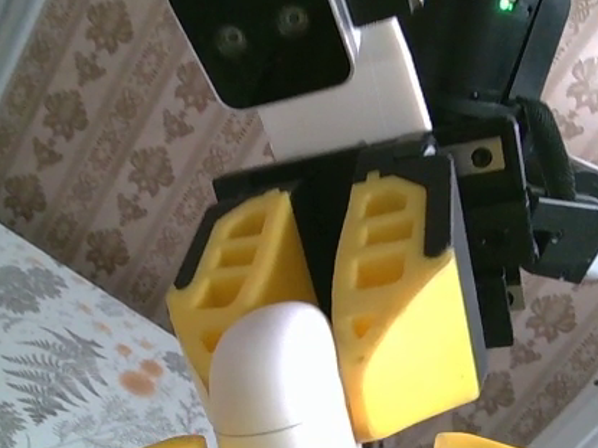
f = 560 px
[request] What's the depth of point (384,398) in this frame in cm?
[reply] 10.1 centimetres
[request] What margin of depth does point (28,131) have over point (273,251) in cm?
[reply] 66.2 centimetres
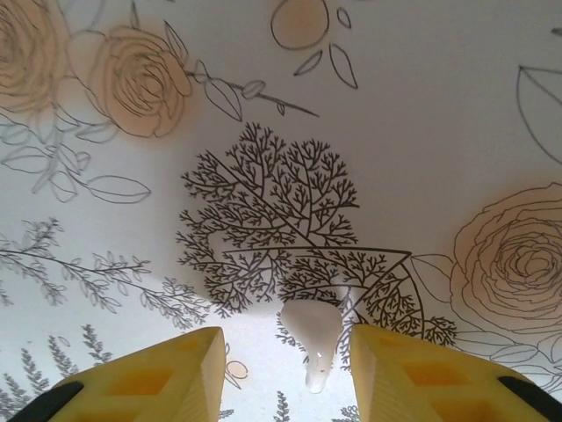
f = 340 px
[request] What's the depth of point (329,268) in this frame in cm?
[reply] 9.2 centimetres
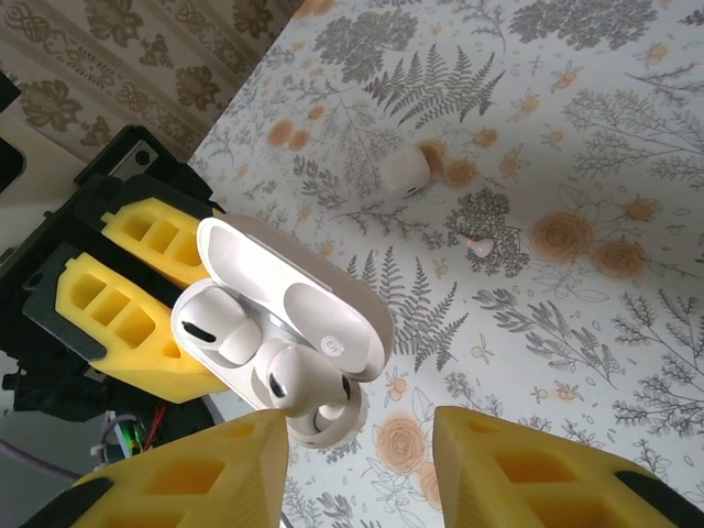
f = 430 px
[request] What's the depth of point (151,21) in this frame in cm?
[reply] 58.1 centimetres
